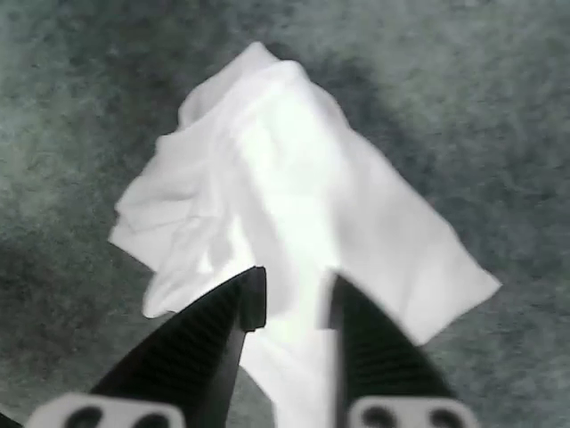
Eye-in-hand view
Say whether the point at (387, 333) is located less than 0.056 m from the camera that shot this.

No

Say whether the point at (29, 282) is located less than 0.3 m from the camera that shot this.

Yes

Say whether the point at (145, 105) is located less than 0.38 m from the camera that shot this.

Yes

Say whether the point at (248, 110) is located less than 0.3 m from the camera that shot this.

Yes

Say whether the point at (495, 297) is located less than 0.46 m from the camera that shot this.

Yes

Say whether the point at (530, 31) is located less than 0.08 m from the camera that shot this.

No

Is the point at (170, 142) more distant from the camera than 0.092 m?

Yes

